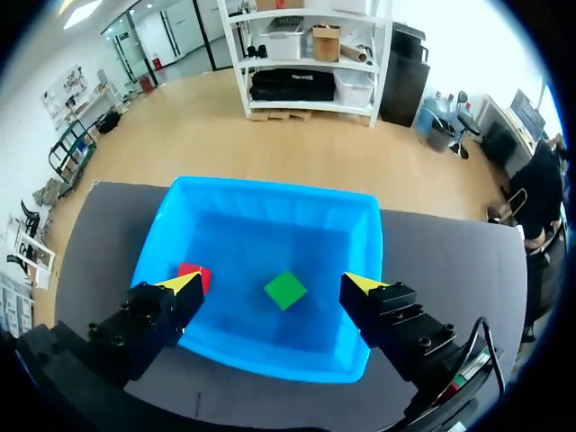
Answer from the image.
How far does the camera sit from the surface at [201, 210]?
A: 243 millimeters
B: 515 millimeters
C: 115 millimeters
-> A
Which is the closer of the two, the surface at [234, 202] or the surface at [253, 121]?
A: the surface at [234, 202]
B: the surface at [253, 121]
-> A
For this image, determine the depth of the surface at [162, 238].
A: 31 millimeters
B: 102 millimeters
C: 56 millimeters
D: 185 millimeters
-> D
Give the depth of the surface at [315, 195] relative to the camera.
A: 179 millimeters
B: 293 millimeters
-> A
